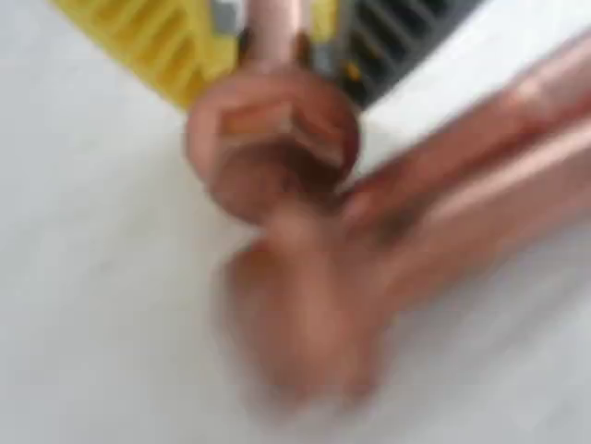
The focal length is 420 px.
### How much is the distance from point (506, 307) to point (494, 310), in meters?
0.004 m

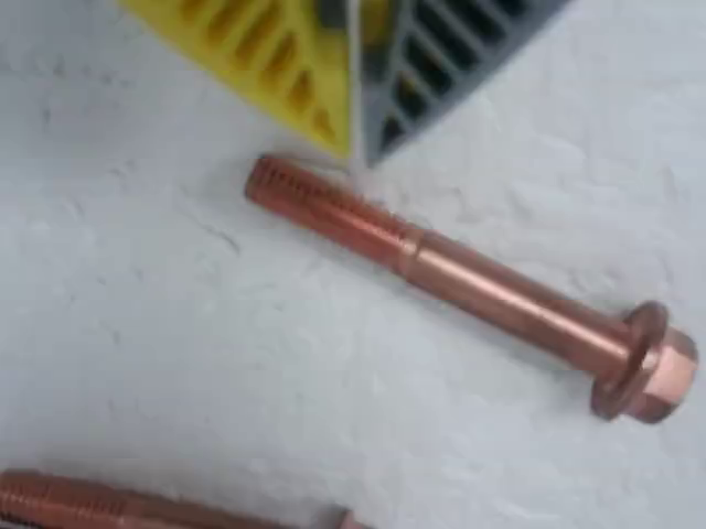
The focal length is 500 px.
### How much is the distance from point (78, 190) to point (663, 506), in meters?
0.192 m

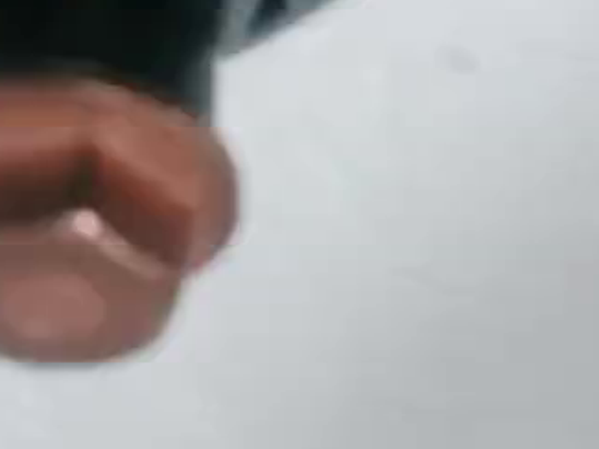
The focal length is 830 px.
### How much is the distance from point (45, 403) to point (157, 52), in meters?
0.158 m

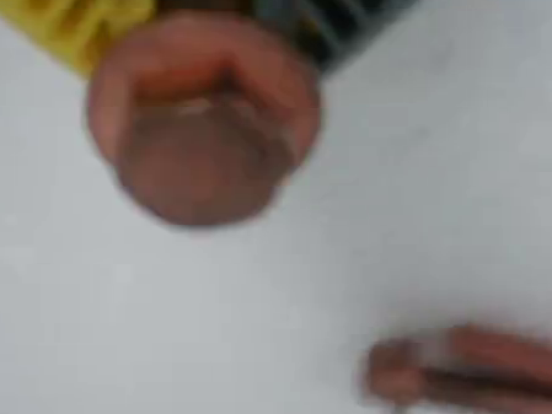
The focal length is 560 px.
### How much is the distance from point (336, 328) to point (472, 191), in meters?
0.097 m

